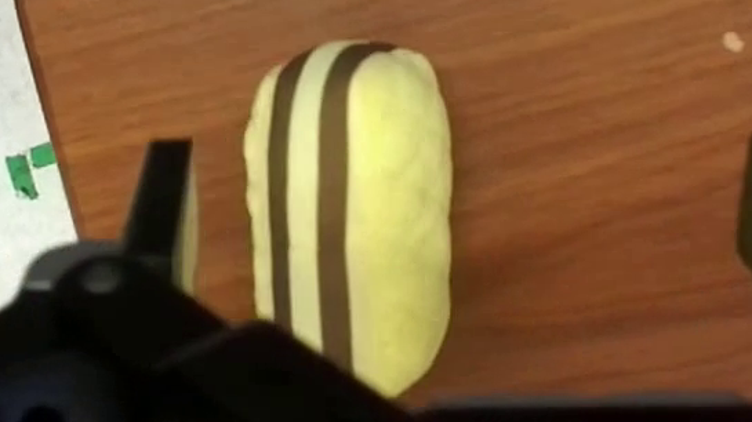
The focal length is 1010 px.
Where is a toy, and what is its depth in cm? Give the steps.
Pixel: (362, 203)
Edge pixels: (250, 219), (450, 219)
Apparent size = 450 - 250 = 200 px
True size ≈ 5.0 cm
Distance from the camera = focal length * true size / apparent size = 1010 * 5.0 / 200 = 25.2 cm
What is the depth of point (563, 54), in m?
0.27
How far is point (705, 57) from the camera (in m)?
0.27
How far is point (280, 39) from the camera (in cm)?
28.0
